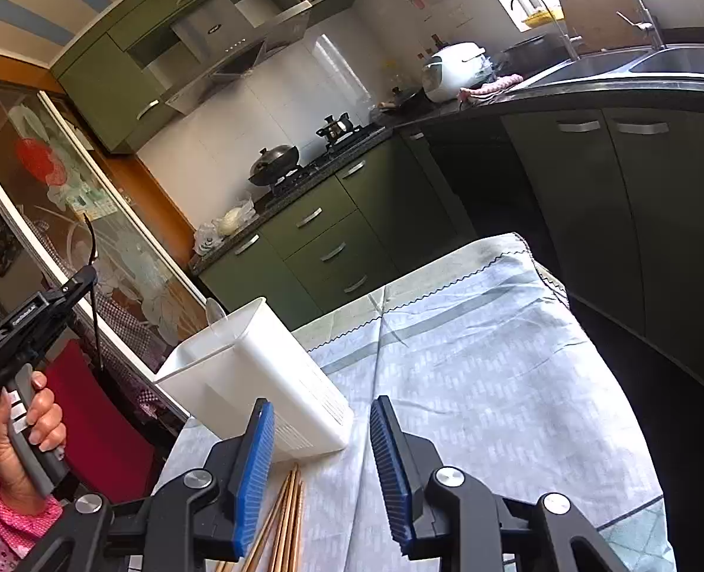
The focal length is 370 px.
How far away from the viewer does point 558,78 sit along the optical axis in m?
0.836

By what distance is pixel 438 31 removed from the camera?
5.018 ft

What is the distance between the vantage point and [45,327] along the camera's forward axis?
249mm

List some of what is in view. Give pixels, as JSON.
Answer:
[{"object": "pink patterned sleeve", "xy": [7, 536]}]

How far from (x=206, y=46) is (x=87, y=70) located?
27.65 inches

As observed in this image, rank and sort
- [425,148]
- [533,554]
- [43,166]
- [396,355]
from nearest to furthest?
[533,554] → [396,355] → [43,166] → [425,148]

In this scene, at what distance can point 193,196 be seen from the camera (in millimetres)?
2126

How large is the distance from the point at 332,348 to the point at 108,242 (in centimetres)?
119.1

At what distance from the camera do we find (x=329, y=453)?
0.335 meters

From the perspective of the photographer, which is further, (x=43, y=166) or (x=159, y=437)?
(x=159, y=437)

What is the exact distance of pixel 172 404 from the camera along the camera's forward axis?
98.7cm

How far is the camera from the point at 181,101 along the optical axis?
166.0 centimetres

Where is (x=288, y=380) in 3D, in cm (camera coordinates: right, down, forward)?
(-5.2, 7.7, 29.1)

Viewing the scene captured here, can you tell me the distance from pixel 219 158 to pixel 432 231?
1358mm

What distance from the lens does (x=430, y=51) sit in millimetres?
1681

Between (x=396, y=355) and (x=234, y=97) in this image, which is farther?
(x=234, y=97)

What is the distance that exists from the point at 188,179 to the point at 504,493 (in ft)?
7.706

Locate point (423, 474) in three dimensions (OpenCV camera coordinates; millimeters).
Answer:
(19, 46, 82)
